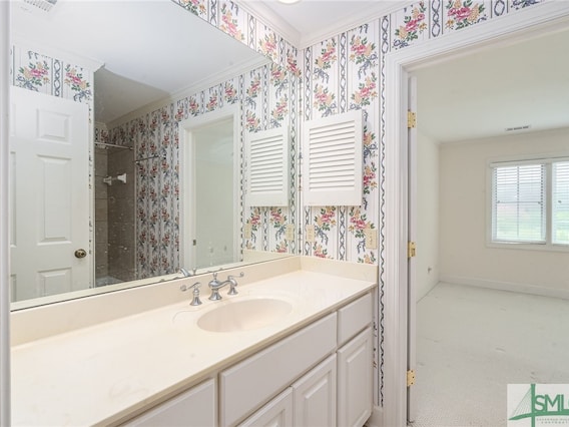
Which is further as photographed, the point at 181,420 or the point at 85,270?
the point at 85,270

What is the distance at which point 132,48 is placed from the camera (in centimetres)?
127

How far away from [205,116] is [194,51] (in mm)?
320

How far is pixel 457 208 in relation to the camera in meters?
4.92

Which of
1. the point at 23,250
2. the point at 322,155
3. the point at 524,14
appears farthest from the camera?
the point at 322,155

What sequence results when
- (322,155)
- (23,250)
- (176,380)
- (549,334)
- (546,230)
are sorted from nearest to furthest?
(176,380)
(23,250)
(322,155)
(549,334)
(546,230)

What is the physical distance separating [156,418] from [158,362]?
144 mm

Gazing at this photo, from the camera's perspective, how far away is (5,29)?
0.34m

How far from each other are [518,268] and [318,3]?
193 inches

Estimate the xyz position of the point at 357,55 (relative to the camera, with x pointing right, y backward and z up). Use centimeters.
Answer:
(44, -172, 95)

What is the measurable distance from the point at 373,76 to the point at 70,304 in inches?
70.9

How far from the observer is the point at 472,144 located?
15.6 feet

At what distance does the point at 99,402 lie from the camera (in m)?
0.64

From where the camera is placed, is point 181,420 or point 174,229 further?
point 174,229

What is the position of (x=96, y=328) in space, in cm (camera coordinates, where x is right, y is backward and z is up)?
(-67, -104, -41)

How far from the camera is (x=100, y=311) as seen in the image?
1.08 metres

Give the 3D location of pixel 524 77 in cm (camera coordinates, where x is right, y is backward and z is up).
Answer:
(214, -252, 121)

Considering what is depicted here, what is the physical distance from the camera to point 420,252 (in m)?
4.14

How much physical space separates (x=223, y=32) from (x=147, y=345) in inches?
60.1

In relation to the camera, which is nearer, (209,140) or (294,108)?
(209,140)

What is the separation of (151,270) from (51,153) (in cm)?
58

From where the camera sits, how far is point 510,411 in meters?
1.78

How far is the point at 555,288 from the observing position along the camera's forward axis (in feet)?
13.6
